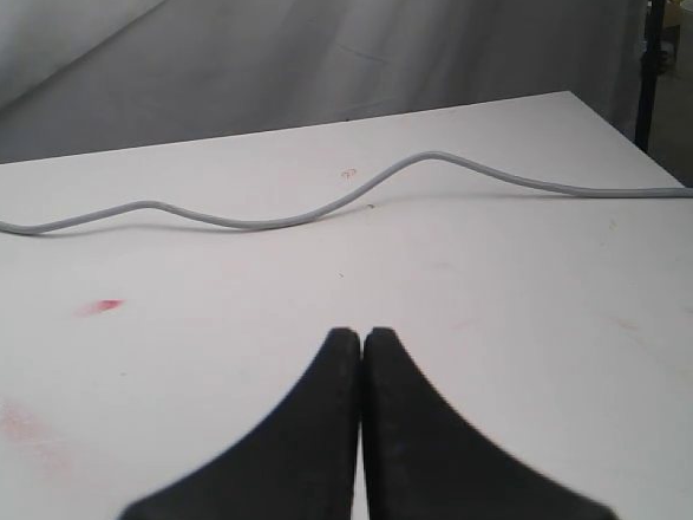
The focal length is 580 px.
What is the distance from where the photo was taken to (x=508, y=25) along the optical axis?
0.927 meters

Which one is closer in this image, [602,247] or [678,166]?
[602,247]

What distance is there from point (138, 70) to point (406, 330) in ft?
2.292

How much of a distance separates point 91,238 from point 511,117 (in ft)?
1.476

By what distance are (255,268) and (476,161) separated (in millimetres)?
252

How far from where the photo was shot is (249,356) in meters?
0.382

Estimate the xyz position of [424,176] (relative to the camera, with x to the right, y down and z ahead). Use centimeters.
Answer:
(7.5, -8.0, 55.3)

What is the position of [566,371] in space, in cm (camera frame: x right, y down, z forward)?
(13.0, 6.6, 34.8)

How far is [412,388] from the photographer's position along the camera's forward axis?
0.091m

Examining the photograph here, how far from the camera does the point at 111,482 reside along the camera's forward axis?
317 millimetres

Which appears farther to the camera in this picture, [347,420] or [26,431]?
[26,431]

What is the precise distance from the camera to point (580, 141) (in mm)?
582

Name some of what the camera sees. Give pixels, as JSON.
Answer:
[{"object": "cord", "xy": [273, 222]}]

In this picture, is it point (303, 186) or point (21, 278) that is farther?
point (303, 186)

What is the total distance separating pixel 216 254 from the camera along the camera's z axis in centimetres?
48.0

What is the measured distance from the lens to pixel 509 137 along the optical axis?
0.604 meters

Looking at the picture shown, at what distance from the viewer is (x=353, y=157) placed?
60.0cm

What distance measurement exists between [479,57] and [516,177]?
50.9 cm
